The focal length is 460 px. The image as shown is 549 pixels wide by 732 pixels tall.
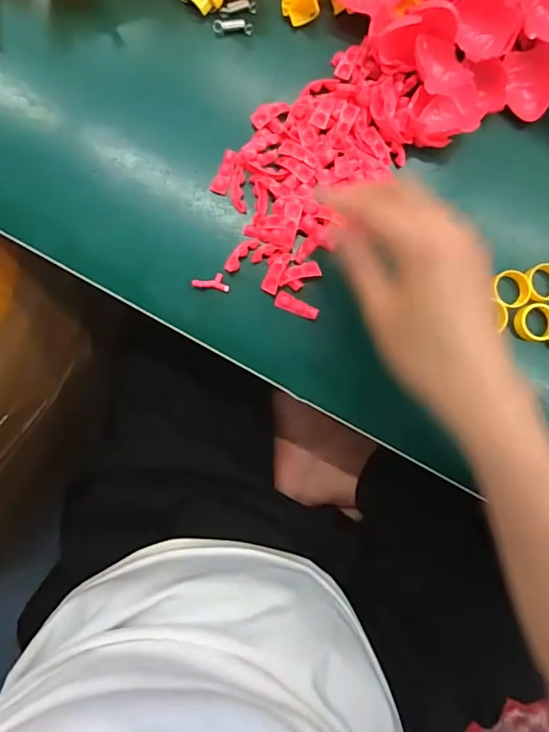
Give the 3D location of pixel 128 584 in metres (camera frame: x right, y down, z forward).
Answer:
(-0.107, 0.159, 0.377)

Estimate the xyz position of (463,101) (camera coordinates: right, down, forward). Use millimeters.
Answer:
(133, -186, 296)

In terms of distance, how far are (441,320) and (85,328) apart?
1.397ft

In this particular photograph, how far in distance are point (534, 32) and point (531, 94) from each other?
3.9 centimetres

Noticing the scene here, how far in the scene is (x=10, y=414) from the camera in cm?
46.6

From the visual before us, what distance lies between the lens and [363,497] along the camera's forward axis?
0.519m

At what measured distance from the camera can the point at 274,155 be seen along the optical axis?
30.7cm

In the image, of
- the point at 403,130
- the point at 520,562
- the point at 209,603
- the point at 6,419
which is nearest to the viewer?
the point at 520,562

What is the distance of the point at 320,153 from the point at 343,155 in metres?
0.017

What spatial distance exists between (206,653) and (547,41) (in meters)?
0.461

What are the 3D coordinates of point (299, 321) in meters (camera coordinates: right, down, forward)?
(0.018, -0.033, 0.319)

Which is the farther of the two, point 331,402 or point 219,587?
point 219,587

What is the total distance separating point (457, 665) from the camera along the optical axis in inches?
18.78

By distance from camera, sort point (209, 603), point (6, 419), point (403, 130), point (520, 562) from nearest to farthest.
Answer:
point (520, 562) → point (403, 130) → point (209, 603) → point (6, 419)

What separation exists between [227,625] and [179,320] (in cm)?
21.0

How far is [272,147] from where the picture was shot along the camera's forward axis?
30.8cm

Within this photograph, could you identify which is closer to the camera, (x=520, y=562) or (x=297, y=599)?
(x=520, y=562)

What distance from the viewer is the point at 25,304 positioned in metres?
0.403

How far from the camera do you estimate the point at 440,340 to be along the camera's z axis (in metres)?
0.212

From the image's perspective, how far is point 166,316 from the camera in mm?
314

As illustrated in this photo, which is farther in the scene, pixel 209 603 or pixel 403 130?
pixel 209 603

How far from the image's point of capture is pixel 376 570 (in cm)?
51.2

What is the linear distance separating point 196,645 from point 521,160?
0.460 m
